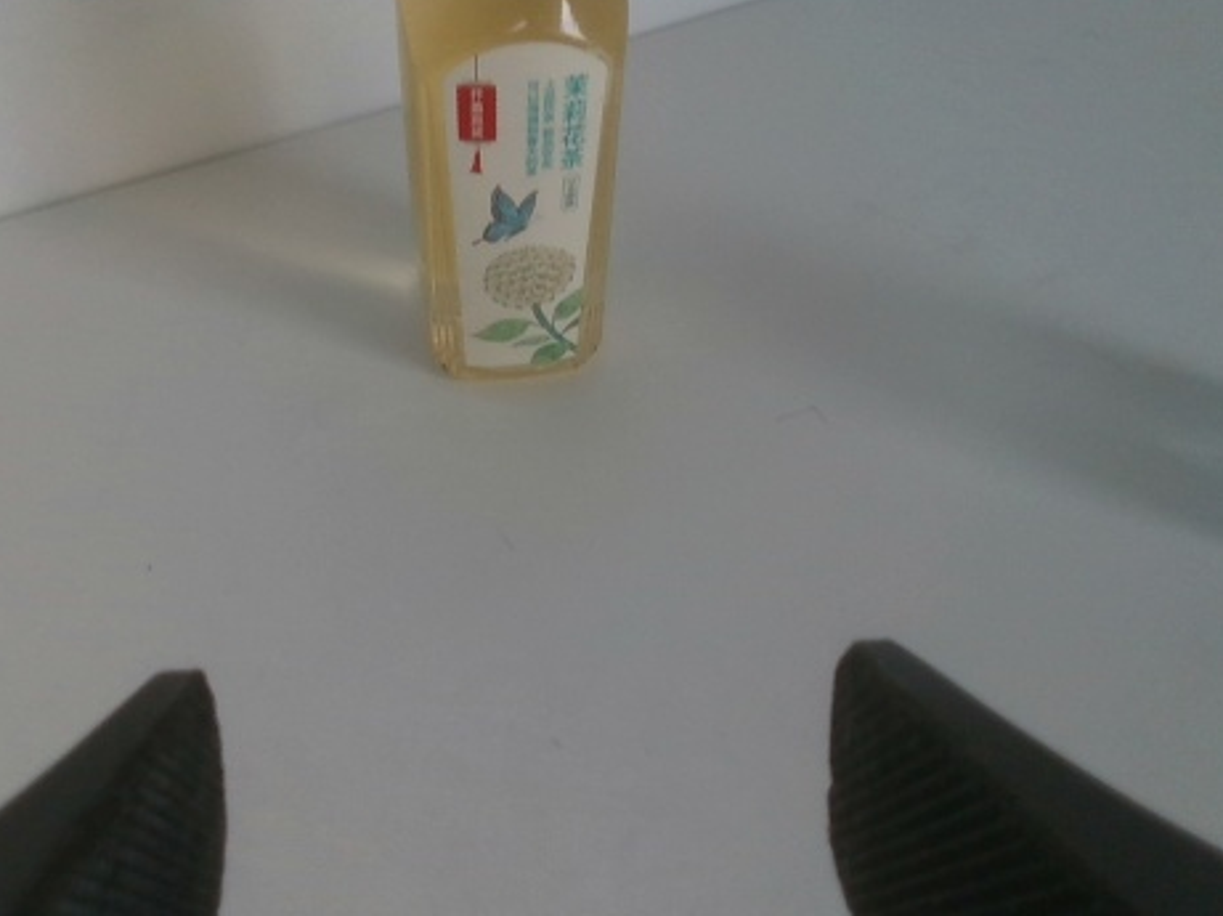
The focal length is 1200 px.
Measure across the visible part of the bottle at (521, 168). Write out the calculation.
Real span ≈ 5.7 cm
Endpoints: (412, 168), (614, 168)
Apparent span = 614 - 412 = 202 px
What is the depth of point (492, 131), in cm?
31.4
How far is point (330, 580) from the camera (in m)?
0.362
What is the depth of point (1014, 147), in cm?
49.1
